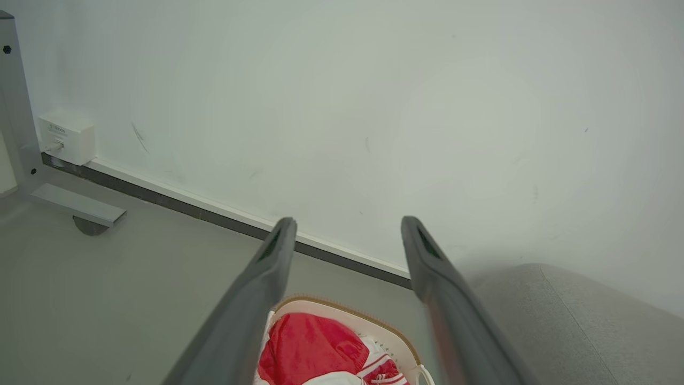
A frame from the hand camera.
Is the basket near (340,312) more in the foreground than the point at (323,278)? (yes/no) Yes.
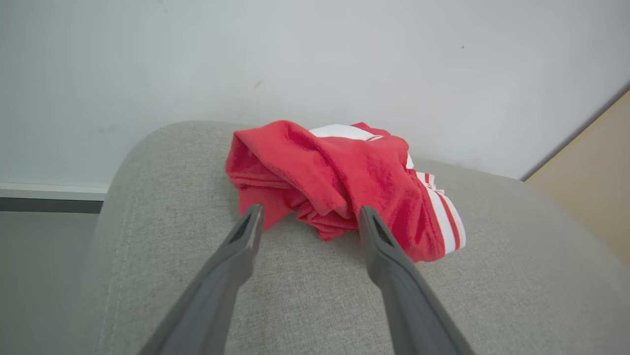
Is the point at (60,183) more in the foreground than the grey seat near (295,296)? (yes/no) No.
